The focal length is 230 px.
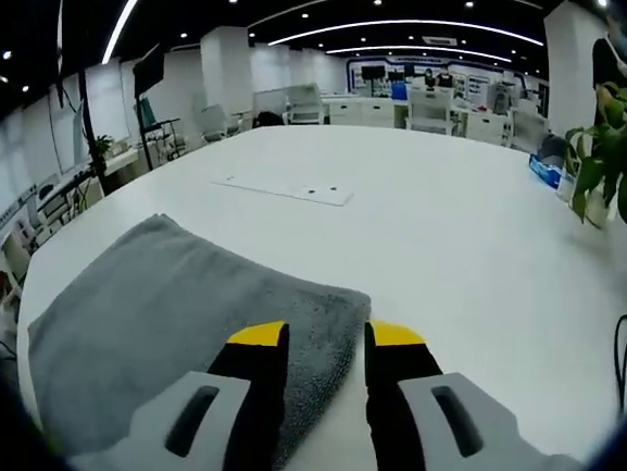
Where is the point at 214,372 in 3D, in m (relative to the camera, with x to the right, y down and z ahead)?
(-0.036, 0.050, 0.067)

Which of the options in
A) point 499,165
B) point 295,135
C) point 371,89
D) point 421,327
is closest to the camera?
point 421,327

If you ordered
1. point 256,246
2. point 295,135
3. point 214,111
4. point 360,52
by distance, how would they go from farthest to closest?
point 360,52 > point 214,111 > point 295,135 > point 256,246

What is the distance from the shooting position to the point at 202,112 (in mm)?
2950

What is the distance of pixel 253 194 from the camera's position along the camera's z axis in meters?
0.364

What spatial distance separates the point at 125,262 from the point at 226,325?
0.208 metres

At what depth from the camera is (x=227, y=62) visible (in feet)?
10.216

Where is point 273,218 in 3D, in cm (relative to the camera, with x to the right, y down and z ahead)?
(-5.2, -2.2, 29.6)

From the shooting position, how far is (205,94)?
11.478 feet

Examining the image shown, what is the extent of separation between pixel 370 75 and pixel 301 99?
3365 millimetres

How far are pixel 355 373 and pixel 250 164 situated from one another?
0.486 meters

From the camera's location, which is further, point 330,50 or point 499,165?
point 330,50

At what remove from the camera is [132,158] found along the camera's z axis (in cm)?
156.4

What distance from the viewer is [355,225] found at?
10.36 inches

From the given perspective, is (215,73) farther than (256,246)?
Yes

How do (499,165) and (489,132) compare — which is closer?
(499,165)

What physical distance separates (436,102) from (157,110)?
473.0 cm

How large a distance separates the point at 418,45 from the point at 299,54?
3423mm

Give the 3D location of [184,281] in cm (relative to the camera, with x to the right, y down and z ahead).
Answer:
(-13.5, 4.9, 21.0)

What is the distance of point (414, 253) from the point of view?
0.699 feet

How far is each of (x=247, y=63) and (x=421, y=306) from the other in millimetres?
4918

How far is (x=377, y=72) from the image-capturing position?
4.385 meters

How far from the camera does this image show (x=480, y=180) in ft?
1.114
